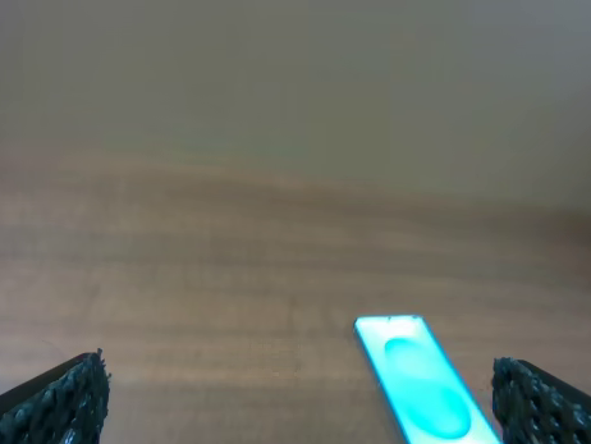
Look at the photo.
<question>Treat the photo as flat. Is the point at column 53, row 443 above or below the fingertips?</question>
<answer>Below</answer>
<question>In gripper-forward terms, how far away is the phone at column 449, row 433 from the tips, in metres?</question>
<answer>0.122 metres</answer>
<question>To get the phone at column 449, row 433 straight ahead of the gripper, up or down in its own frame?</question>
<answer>Down</answer>
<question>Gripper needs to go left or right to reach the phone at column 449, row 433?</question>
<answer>Right</answer>
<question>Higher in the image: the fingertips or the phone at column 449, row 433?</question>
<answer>The fingertips</answer>
